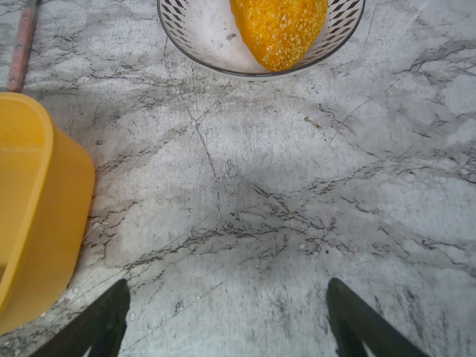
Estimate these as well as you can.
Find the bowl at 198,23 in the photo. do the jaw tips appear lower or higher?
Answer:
Lower
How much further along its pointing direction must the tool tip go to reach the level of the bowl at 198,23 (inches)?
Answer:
Around 9.0 in
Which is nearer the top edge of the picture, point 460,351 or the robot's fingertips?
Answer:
The robot's fingertips
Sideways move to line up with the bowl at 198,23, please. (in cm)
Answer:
3.8 cm to the left
